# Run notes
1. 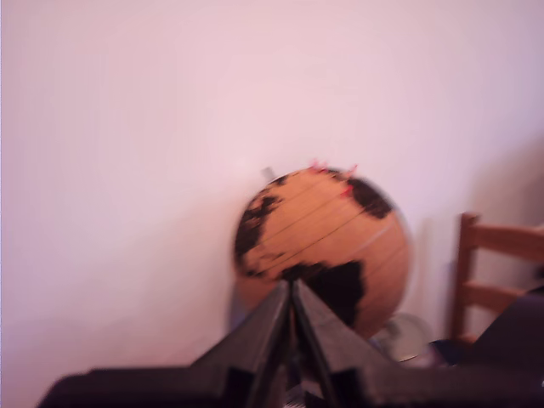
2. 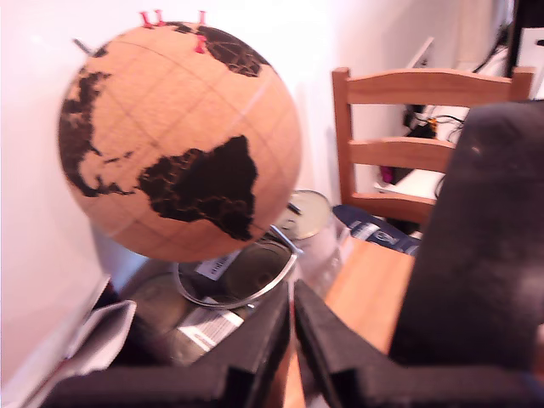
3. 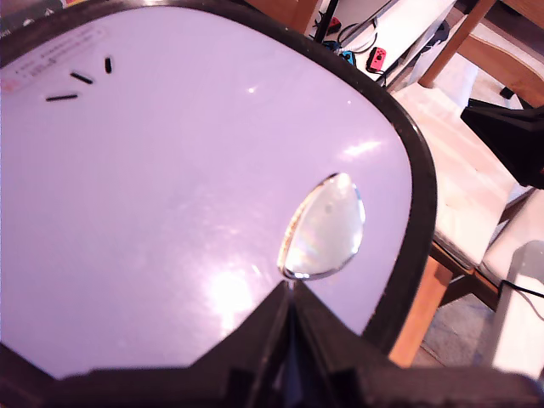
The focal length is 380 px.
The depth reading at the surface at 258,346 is 88 mm.
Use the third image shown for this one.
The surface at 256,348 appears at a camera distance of 87 mm.
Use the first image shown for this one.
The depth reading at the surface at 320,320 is 100 mm.
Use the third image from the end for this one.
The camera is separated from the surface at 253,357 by 83 mm.
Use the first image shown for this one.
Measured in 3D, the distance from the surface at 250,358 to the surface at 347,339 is 23 mm.
